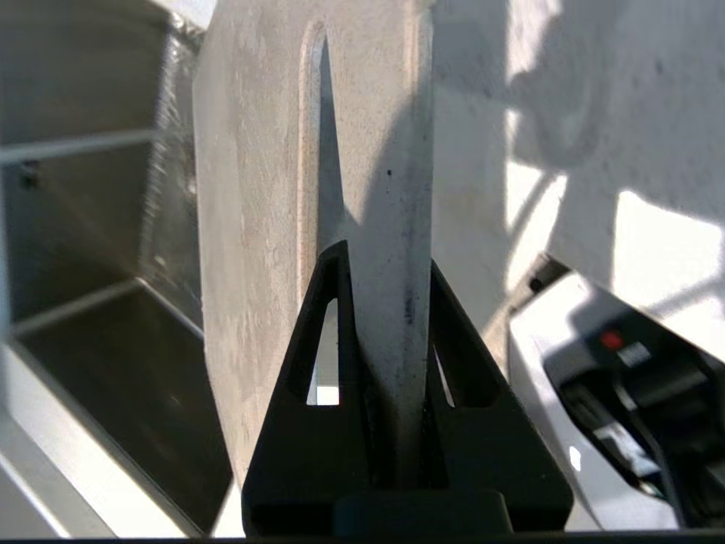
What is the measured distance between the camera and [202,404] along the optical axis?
0.694 m

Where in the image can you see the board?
(264,226)

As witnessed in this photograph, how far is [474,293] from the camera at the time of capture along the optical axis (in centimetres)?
25.7

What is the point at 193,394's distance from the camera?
70.0 centimetres

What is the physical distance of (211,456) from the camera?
0.639 metres
